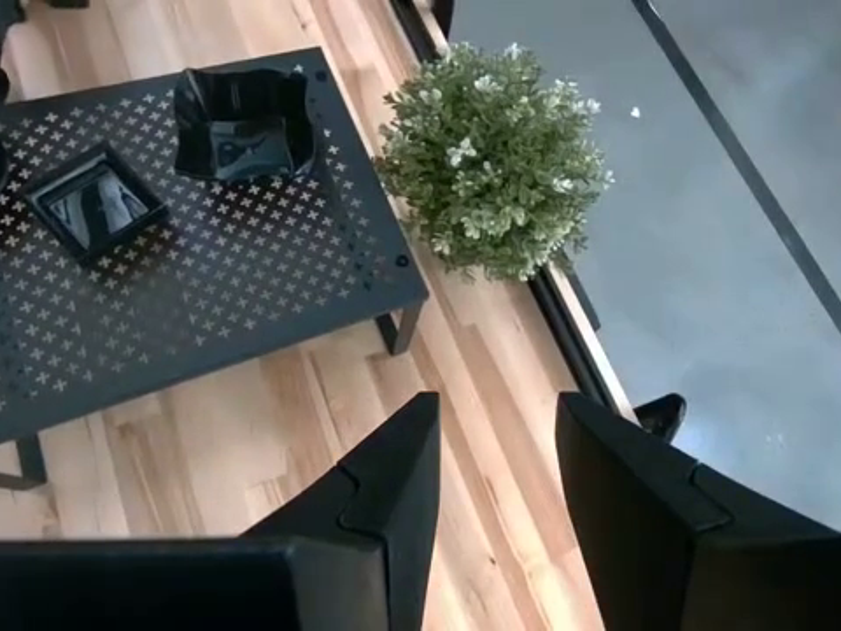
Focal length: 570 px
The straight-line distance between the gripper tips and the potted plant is 32.5 cm.
